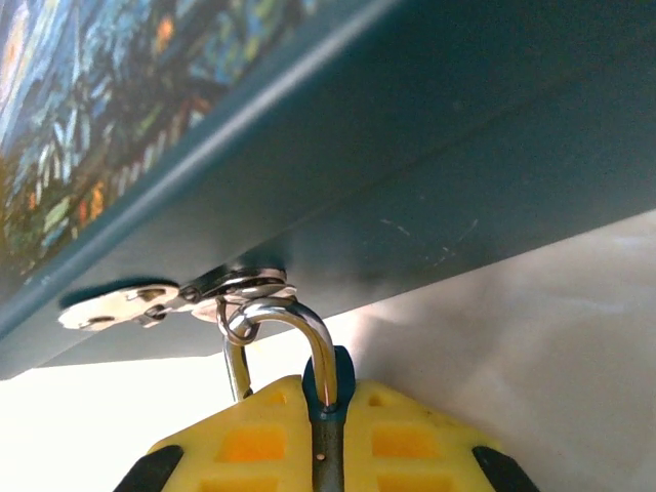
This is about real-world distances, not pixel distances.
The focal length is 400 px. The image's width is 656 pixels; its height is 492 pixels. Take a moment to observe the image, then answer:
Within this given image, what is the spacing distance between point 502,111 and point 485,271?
0.167 ft

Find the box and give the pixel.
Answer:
[431, 154]

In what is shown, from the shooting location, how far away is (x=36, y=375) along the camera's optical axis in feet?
0.911

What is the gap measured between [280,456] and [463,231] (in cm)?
5.1

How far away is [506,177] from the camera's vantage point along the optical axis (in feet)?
0.190

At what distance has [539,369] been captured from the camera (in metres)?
0.078

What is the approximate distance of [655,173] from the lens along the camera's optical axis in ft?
0.203

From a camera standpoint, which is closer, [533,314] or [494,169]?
[494,169]

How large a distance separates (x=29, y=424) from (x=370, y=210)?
0.322 m

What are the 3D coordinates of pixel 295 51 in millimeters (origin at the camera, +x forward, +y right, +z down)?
(37, -3, -18)

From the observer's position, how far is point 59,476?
22.4 cm

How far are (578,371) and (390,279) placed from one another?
40 mm

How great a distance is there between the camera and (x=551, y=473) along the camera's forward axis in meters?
0.074

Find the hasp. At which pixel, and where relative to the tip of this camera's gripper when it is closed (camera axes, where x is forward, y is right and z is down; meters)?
(114, 309), offset (-0.026, -0.037, -0.025)

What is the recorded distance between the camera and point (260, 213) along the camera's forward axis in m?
0.055

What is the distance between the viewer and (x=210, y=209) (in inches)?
2.00

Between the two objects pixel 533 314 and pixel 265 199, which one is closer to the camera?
pixel 265 199

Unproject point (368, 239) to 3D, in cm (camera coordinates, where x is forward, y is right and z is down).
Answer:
(7.0, 0.7, -0.2)

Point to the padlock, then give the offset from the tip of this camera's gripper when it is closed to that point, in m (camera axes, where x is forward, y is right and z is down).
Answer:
[328, 382], offset (-0.015, -0.001, -0.010)

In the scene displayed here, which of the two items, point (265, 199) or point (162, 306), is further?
point (162, 306)
